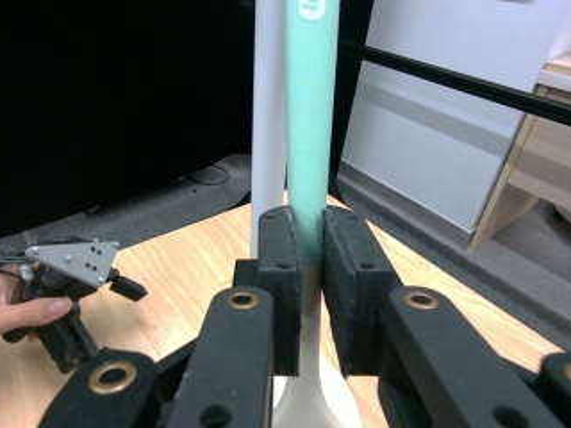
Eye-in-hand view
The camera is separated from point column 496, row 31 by 123.0 centimeters.
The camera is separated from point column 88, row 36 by 124.6 centimeters.
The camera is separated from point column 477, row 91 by 106.6 centimeters.
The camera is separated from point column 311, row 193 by 9.7 centimeters.
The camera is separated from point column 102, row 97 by 137.7 centimeters.
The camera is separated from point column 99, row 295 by 51.1 centimeters.
